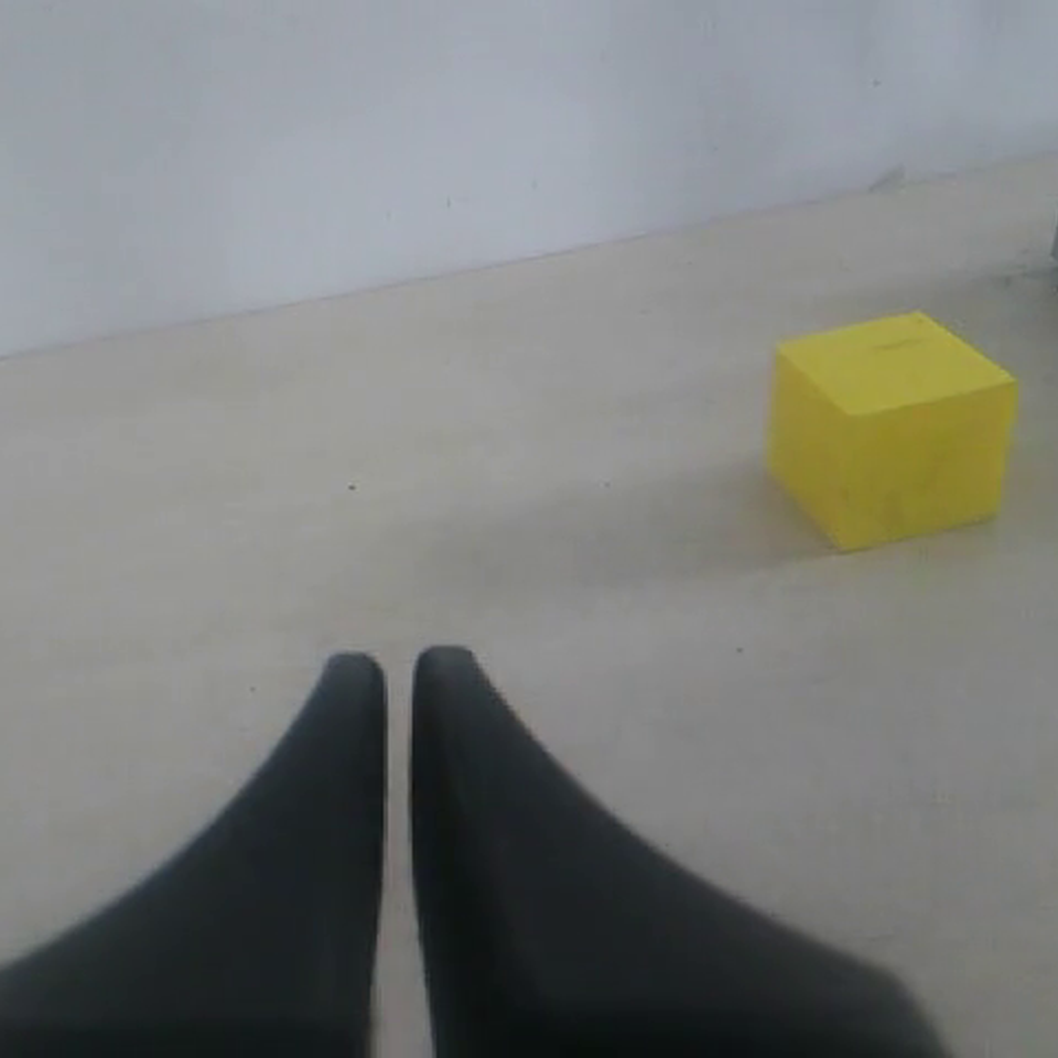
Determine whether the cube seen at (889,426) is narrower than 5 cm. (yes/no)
no
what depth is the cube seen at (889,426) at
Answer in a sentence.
The range from the camera to the cube seen at (889,426) is 36.6 cm.
